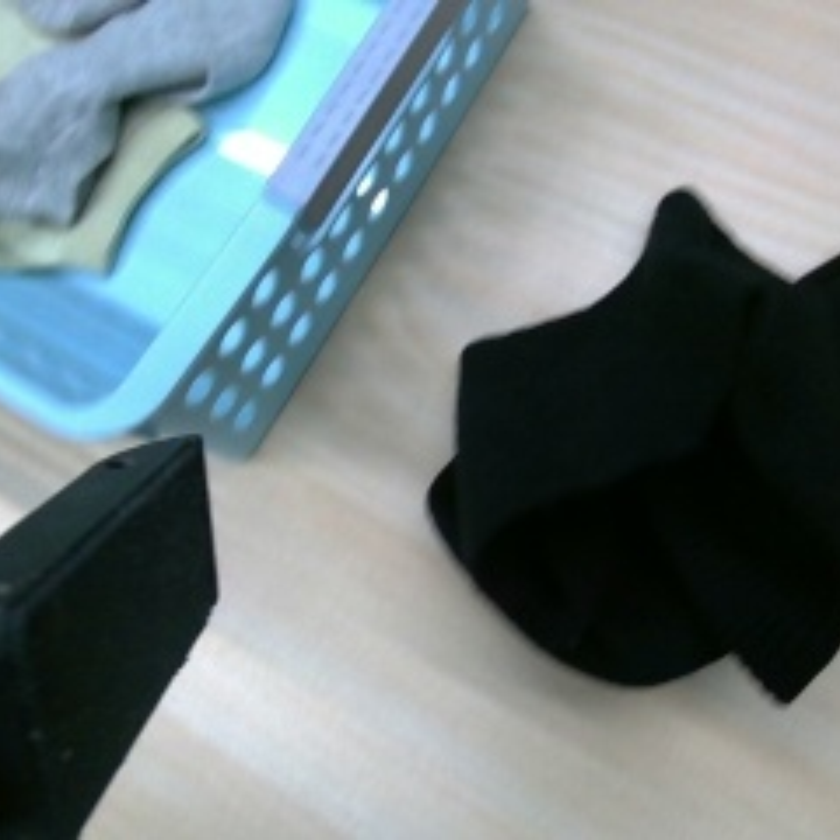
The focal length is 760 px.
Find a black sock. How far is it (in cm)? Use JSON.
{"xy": [680, 463], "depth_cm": 21.2}
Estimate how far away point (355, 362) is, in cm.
24.4
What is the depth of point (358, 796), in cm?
21.3
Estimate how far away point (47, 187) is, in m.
0.248
